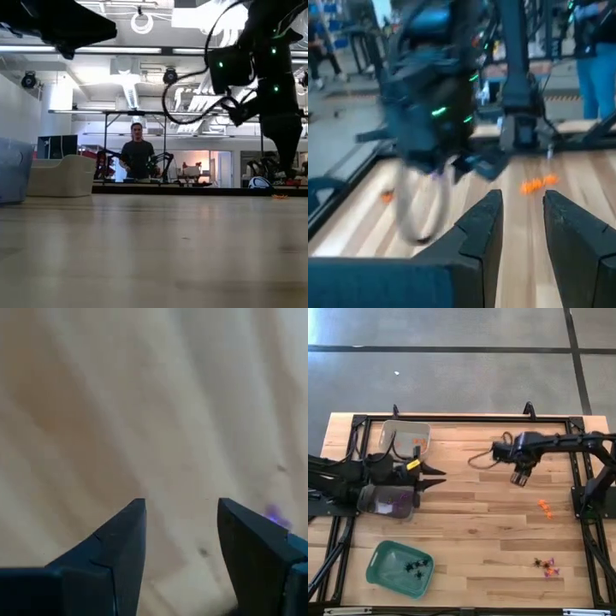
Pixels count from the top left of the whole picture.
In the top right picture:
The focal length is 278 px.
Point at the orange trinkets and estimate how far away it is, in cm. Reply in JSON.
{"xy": [541, 181], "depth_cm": 54.8}
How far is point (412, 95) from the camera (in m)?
0.25
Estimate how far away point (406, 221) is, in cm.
47.9
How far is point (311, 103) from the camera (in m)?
4.51
